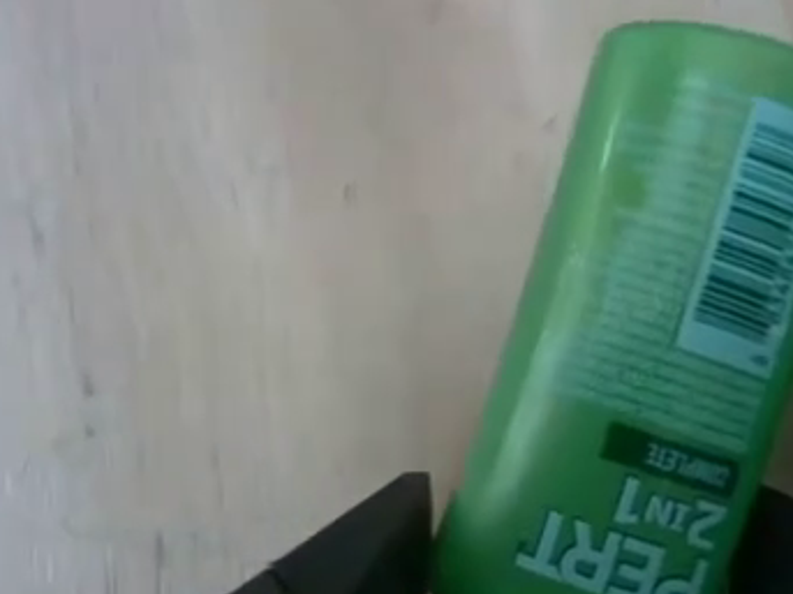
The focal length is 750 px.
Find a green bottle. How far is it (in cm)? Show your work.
Pixel: (653, 394)
Opposite edges: (497, 375), (763, 462)
Size in the image = √((763 − 497)² + (462 − 375)²) = 280 px
Real size ≈ 3.2 cm
Distance from the camera = focal length × real size / size in the image = 750 × 3.2 / 280 = 8.6 cm
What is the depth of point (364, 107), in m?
0.12
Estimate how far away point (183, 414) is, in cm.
11.6
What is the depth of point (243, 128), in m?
0.12
